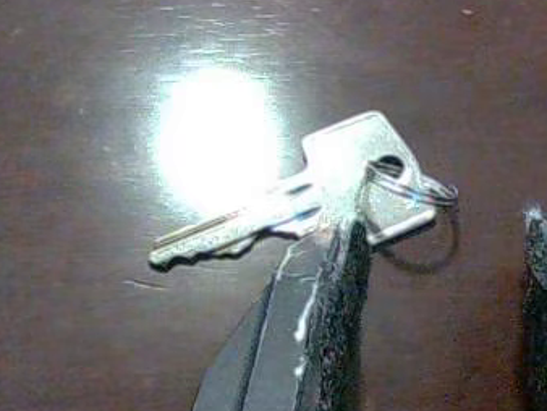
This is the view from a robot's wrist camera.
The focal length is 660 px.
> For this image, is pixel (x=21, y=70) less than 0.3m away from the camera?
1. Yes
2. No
1. Yes
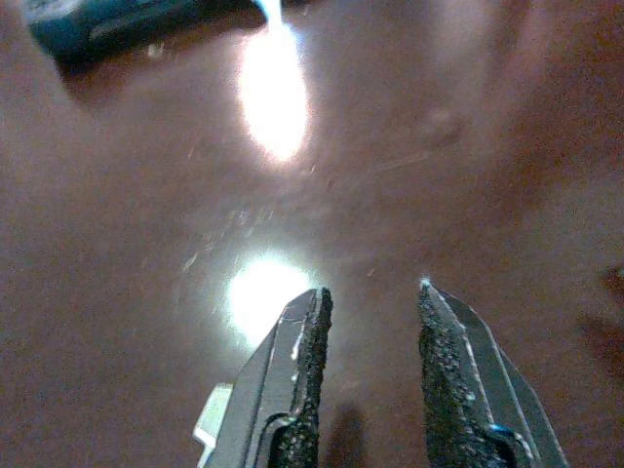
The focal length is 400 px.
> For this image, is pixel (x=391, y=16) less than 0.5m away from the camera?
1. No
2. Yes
2. Yes
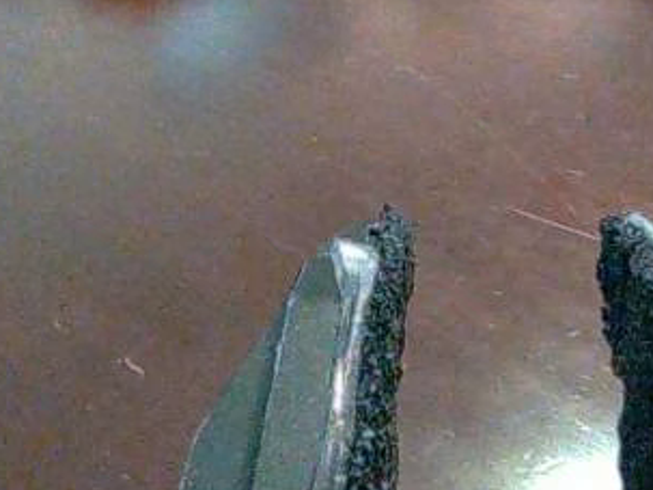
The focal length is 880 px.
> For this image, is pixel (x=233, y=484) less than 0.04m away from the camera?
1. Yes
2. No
2. No
